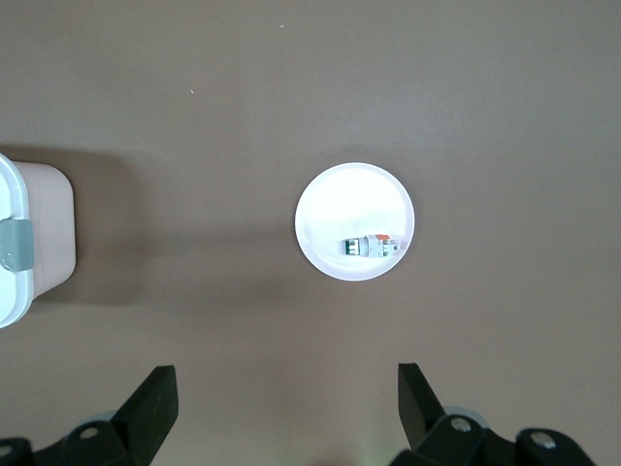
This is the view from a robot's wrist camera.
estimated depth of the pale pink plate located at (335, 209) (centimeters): 59.1
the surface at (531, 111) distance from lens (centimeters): 56.1
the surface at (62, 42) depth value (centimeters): 56.8
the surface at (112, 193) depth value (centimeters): 60.5
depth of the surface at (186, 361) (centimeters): 65.0
